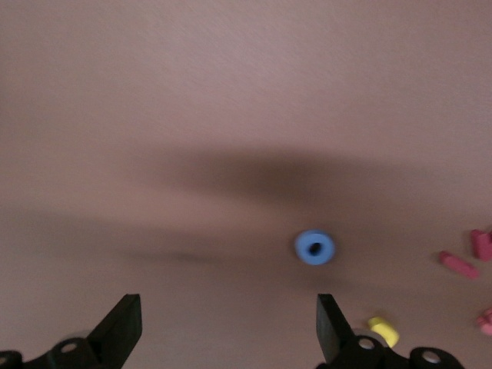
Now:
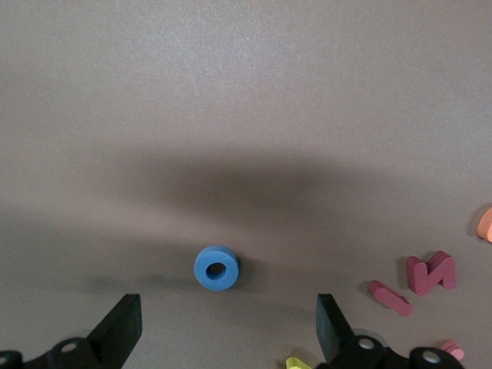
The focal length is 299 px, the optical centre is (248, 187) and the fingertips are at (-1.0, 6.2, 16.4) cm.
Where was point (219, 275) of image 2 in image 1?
[318, 252]
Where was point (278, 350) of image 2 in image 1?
[363, 311]
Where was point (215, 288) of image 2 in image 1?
[315, 263]
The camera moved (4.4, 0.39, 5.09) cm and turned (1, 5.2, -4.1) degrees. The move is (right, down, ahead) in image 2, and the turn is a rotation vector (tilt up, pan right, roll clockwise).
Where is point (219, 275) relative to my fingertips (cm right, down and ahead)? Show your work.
In image 1: (318, 252)
Lens distortion: small
Corrected for the turn = (318, 252) rotated by (-1, -5.2, 4.1) degrees = (285, 260)
Parallax in x = 285 − 219 = 66 px
Pixels from centre = 285 − 248 = 37 px
Depth = (focal length × move right − pixels from centre × move ahead) ÷ parallax = (299 × 4.4 − 37 × 5.09) ÷ 66 = (1315.6 − 188.33) ÷ 66 = 1127.27 ÷ 66 = 17.1 cm
Right of the camera = (x − centre x) × depth ÷ focal length = (219 − 248) × 17.1 ÷ 299 = -1.7 cm
Down from the camera = (y − centre y) × depth ÷ focal length = (275 − 187) × 17.1 ÷ 299 = 5.0 cm
Offset = (right, down, depth) − fingertips = (-1.7, 5.0, 17.1) − (-1.0, 6.2, 16.4) = (-0.7, -1.2, 0.7) cm
Between the fingers? maybe
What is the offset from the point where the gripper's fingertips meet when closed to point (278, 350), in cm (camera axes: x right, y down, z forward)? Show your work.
In image 1: (363, 311)
Lens distortion: small
Corrected for the turn = (363, 311) rotated by (-1, -5.2, 4.1) degrees = (325, 320)
Parallax in x = 325 − 278 = 47 px
Pixels from centre = 325 − 248 = 77 px
Depth = (focal length × move right − pixels from centre × move ahead) ÷ parallax = (299 × 4.4 − 77 × 5.09) ÷ 47 = (1315.6 − 391.93) ÷ 47 = 923.67 ÷ 47 = 19.7 cm
Right of the camera = (x − centre x) × depth ÷ focal length = (278 − 248) × 19.7 ÷ 299 = 2.0 cm
Down from the camera = (y − centre y) × depth ÷ focal length = (350 − 187) × 19.7 ÷ 299 = 10.7 cm
Offset = (right, down, depth) − fingertips = (2.0, 10.7, 19.7) − (-1.0, 6.2, 16.4) = (3.0, 4.5, 3.3) cm
Between the fingers? no
